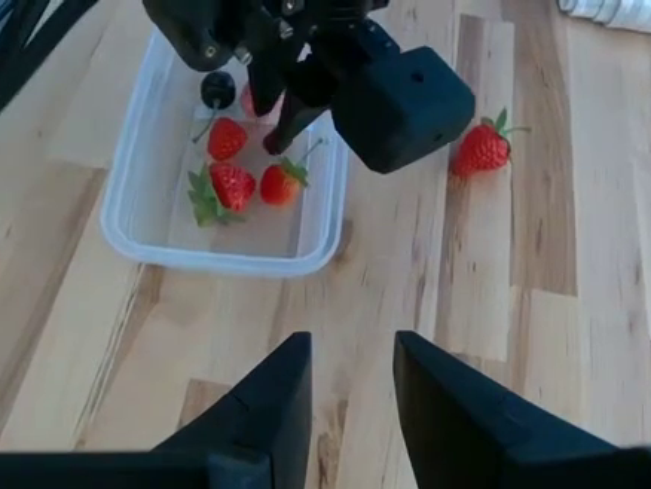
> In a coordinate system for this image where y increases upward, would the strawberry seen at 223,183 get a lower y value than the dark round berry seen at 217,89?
Yes
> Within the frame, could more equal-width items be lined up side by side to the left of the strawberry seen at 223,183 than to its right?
No
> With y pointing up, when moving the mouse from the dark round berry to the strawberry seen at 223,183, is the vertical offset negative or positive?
Negative
